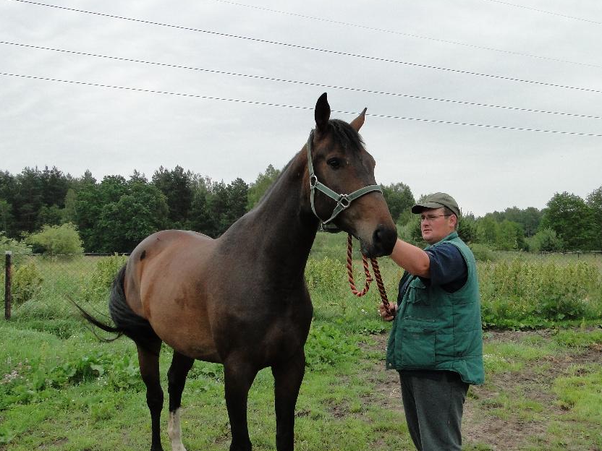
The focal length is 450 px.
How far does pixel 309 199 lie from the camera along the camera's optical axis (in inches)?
92.4

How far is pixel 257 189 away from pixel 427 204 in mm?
45990

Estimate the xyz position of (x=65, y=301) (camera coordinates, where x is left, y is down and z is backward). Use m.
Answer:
(4.77, 1.54, -9.42)

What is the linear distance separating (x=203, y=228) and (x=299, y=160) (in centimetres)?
3583

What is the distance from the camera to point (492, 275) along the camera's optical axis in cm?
1108

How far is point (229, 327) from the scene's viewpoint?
2.58 meters

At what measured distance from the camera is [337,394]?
527cm

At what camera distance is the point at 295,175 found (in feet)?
8.22

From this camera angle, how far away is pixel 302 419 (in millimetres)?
4597

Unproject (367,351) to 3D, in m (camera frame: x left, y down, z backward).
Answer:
(-1.09, 2.04, -7.26)

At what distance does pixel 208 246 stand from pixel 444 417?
1938mm

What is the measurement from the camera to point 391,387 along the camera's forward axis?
5.63m

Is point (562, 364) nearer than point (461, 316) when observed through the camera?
No

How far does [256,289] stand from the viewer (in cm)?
254

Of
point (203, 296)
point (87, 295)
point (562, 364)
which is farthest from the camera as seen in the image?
point (87, 295)

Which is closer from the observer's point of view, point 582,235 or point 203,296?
point 203,296

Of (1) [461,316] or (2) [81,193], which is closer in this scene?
(1) [461,316]

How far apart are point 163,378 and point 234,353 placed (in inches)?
145

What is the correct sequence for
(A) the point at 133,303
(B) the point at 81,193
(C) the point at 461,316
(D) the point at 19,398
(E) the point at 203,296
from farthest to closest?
(B) the point at 81,193, (D) the point at 19,398, (A) the point at 133,303, (E) the point at 203,296, (C) the point at 461,316

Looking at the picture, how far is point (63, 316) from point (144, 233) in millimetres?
25890

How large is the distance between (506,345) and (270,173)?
1833 inches

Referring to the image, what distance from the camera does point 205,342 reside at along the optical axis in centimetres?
294

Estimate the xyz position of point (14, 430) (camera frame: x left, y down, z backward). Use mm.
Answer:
(2704, 1943, -4422)
